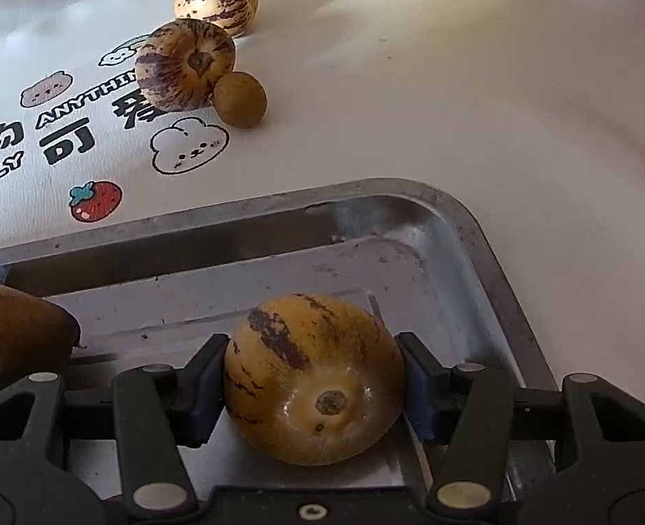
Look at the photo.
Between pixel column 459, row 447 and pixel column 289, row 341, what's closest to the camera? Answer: Pixel column 459, row 447.
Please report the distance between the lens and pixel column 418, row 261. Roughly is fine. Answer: 20 cm.
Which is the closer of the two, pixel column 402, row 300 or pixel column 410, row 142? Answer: Pixel column 402, row 300.
